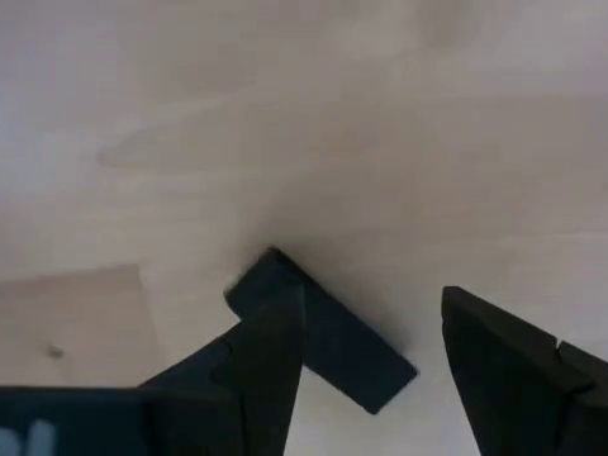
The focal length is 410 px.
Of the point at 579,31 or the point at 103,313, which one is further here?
the point at 103,313

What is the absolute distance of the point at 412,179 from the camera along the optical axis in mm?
123

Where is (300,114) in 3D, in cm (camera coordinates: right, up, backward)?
(-0.1, 3.4, -12.3)

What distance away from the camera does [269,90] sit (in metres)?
0.122

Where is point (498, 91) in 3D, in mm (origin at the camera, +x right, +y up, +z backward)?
(56, 39, -115)

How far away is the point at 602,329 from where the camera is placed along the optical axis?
127mm

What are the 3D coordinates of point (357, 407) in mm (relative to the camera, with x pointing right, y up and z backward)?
(19, -63, -143)

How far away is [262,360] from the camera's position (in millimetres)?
67

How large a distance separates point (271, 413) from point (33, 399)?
0.044 metres

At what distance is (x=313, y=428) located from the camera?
147 mm

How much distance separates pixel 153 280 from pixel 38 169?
51mm

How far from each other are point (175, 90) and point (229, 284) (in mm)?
63

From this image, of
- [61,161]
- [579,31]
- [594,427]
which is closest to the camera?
[594,427]

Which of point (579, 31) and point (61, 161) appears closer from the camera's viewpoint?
point (579, 31)

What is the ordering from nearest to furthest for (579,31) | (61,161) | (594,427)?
(594,427), (579,31), (61,161)

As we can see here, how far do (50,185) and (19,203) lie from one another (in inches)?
0.51

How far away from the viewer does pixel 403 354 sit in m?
0.136

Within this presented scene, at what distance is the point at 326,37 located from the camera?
4.61 inches

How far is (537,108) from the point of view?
115 millimetres

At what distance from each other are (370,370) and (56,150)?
12.3 centimetres

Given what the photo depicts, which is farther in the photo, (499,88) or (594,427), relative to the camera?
(499,88)

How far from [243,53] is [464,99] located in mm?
65

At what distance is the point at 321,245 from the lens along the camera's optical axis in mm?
131
